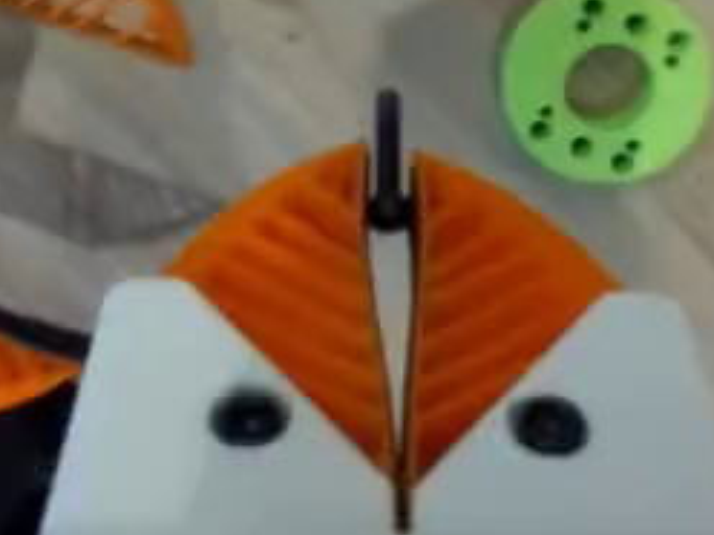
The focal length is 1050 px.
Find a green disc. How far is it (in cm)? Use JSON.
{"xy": [603, 145], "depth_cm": 45.1}
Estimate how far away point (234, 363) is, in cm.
14.4
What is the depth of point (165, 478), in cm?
12.7
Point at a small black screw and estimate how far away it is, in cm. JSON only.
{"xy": [251, 412], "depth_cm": 14.0}
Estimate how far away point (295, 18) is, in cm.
45.9
